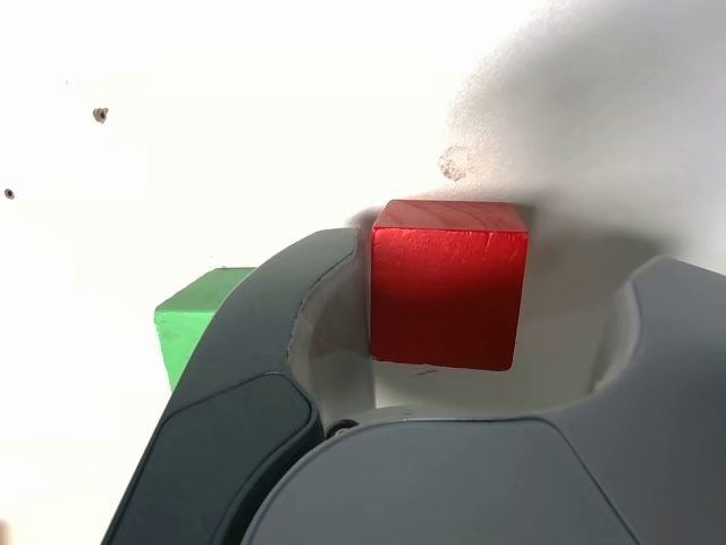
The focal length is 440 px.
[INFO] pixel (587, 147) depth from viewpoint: 5.3 in
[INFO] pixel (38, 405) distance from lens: 8.5 in
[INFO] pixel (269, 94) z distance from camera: 5.7 in
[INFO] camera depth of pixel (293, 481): 2.2 in
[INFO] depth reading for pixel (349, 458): 2.3 in
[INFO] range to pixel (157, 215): 6.6 in
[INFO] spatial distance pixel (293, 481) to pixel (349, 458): 0.3 in
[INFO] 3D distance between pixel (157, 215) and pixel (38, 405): 5.1 in
